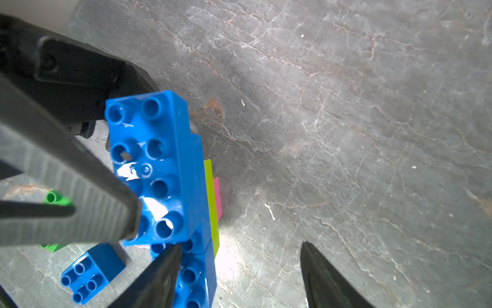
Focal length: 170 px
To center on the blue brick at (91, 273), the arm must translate left.
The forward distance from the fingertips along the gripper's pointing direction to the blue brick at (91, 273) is 2.5 cm.
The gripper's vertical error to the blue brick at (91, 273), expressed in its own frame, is 6.2 cm down.
